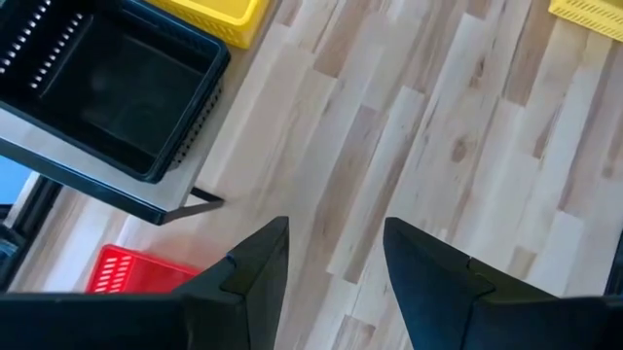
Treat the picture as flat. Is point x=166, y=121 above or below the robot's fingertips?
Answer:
above
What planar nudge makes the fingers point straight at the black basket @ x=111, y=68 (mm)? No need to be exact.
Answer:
left by 184 / up by 52
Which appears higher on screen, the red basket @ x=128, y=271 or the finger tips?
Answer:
the finger tips
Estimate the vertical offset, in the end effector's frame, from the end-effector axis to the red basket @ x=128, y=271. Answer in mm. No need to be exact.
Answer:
down by 194
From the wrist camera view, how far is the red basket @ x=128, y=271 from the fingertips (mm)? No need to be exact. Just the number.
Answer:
393
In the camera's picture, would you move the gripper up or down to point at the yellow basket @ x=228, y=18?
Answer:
up
